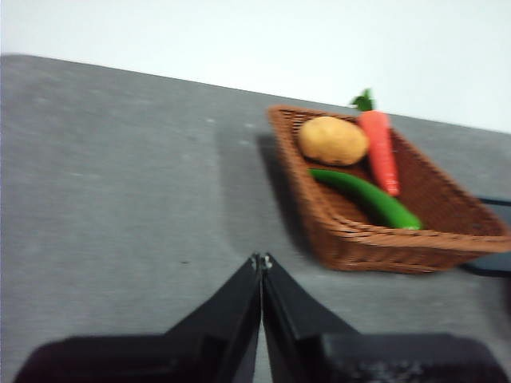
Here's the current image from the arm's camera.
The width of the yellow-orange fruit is 0.063 m.
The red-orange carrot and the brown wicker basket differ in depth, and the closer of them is the brown wicker basket.
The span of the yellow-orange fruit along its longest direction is 0.090 m.
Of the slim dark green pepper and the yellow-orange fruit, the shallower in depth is the slim dark green pepper.
